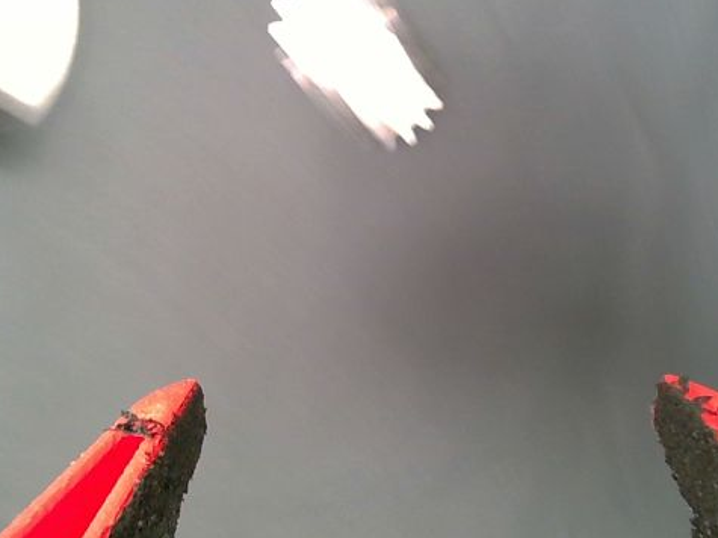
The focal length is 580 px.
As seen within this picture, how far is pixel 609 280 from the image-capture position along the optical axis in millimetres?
250

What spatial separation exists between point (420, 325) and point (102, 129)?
0.503 ft

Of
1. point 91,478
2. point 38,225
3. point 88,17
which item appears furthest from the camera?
point 38,225

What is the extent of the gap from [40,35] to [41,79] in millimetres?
16

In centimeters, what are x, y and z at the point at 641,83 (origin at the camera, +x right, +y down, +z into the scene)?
(11.5, -7.6, 22.8)

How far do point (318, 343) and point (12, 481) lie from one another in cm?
15.5

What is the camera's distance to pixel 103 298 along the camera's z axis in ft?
0.829

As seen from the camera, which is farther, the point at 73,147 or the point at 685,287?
the point at 685,287

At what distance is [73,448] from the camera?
0.270 m

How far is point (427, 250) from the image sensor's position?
0.804ft

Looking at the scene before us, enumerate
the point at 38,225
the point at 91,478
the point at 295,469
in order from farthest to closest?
1. the point at 295,469
2. the point at 38,225
3. the point at 91,478

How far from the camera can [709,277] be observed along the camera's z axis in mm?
251

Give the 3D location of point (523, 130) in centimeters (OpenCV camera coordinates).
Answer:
(6.6, -5.5, 22.7)

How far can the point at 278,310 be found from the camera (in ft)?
0.838

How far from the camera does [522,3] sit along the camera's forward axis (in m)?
0.219

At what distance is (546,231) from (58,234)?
0.203 meters

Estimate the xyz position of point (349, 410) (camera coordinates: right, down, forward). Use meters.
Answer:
(-0.004, 0.064, 0.268)

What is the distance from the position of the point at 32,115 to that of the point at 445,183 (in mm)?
164

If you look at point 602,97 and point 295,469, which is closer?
point 602,97

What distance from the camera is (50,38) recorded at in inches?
8.56

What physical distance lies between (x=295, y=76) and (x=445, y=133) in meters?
0.063

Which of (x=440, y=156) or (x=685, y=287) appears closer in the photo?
(x=440, y=156)

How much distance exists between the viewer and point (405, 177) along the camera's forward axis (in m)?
0.235
